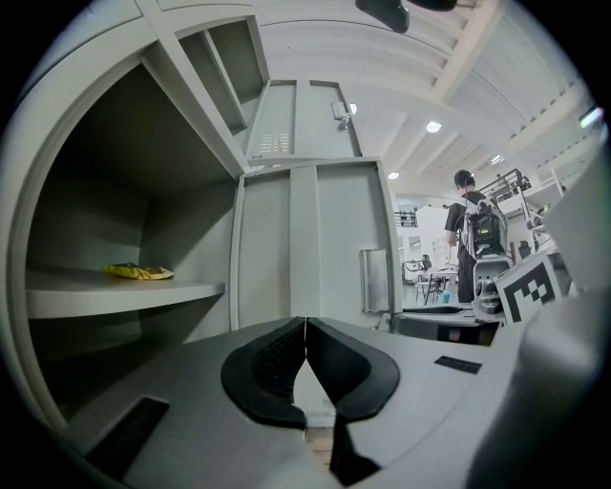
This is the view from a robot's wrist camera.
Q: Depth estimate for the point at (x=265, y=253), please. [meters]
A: 0.224m
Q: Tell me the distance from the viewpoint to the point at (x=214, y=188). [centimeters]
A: 29.0cm
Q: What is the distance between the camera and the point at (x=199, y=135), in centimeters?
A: 14.8cm
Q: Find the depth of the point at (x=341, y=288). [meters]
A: 0.194m
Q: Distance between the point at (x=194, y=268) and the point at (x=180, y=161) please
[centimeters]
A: 22.4cm
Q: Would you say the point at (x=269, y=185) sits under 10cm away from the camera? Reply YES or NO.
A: NO
